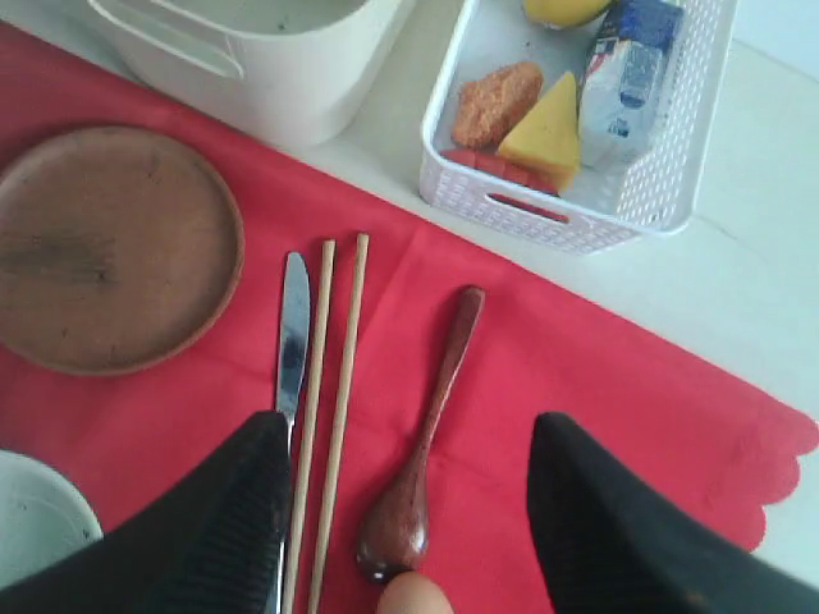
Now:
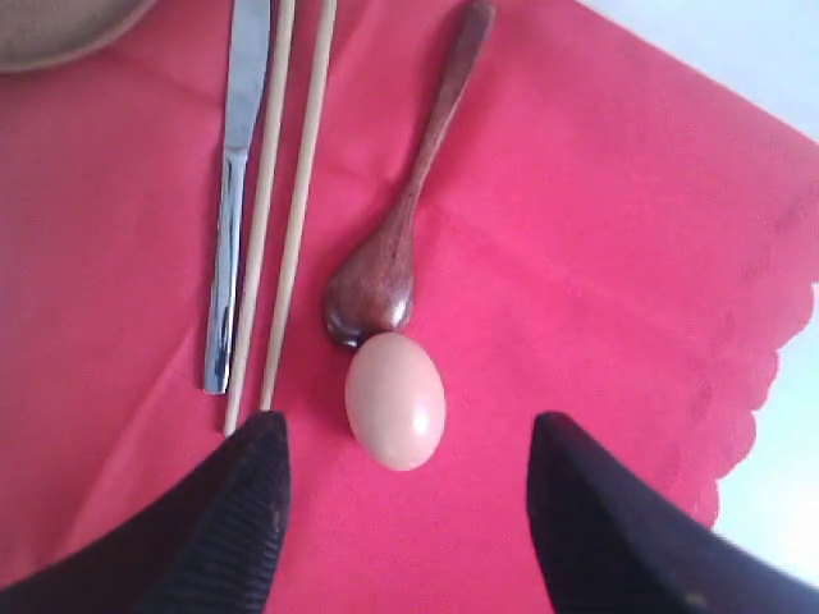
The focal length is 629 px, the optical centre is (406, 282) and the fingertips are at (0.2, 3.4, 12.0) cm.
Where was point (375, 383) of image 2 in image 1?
[399, 611]
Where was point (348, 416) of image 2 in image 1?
out of view
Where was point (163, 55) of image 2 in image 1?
[229, 345]
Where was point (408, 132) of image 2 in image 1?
[419, 395]
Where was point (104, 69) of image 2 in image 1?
[185, 360]
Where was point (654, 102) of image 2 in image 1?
[616, 359]
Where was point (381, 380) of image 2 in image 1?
[404, 611]
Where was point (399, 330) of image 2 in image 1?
[418, 568]
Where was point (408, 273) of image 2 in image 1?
[423, 516]
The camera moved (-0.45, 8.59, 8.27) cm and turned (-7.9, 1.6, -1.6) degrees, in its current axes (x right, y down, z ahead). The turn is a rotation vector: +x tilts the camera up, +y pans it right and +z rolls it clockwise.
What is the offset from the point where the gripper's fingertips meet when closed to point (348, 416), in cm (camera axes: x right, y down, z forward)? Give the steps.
Same point in image 1: out of view, so can't triangulate
Depth ≈ 26.4 cm
Right of the camera = (x - centre x) * depth / focal length = (348 - 406) * 26.4 / 629 = -2.4 cm
Down from the camera = (y - centre y) * depth / focal length = (416 - 282) * 26.4 / 629 = 5.6 cm
From the fingertips = (right, down, depth) - fingertips = (-2.4, 5.6, 26.4) - (0.2, 3.4, 12.0) = (-2.6, 2.2, 14.4) cm
Would the fingertips close on that exact spot? no
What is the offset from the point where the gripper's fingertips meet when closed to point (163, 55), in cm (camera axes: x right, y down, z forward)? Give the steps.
Same point in image 1: (229, 345)
Lens distortion: small
Corrected for the turn = (229, 345) rotated by (7.9, -1.6, 1.6) degrees = (210, 253)
Disparity in y = 253 - 55 = 198 px
Pixels from centre = 253 - 282 = -29 px
Depth = (focal length * move down - pixels from centre * move ahead) / disparity = (629 * 8.59 - (-29) * 8.27) / 198 = (5403.11 - (-239.83)) / 198 = 5642.94 / 198 = 28.5 cm
Right of the camera = (x - centre x) * depth / focal length = (163 - 406) * 28.5 / 629 = -11.0 cm
Down from the camera = (y - centre y) * depth / focal length = (55 - 282) * 28.5 / 629 = -10.3 cm
From the fingertips = (right, down, depth) - fingertips = (-11.0, -10.3, 28.5) - (0.2, 3.4, 12.0) = (-11.2, -13.7, 16.5) cm
Would the fingertips close on that exact spot? no
